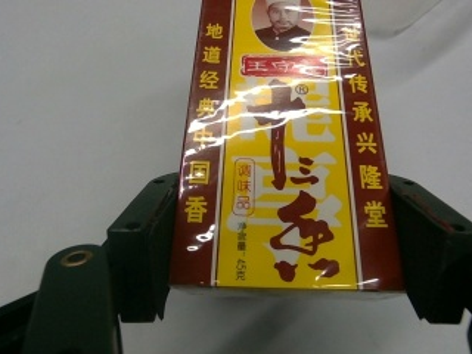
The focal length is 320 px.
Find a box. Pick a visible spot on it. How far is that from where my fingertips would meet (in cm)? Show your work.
Where the fingertips would meet: at (276, 198), depth: about 11.4 cm
Box: at (285, 224), depth: about 7.7 cm
Ahead = object depth - fingertip depth = 7.7 - 11.4 = -3.7 cm
Right of the fingertips: about -0.1 cm
Down from the fingertips: about 0.4 cm
Distance = sqrt(ahead^2 + right^2 + down^2) = sqrt((-3.7)^2 + (-0.1)^2 + 0.4^2) = 3.7 cm
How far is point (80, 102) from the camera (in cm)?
18.2
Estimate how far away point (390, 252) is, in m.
0.08
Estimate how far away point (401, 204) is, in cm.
7.8
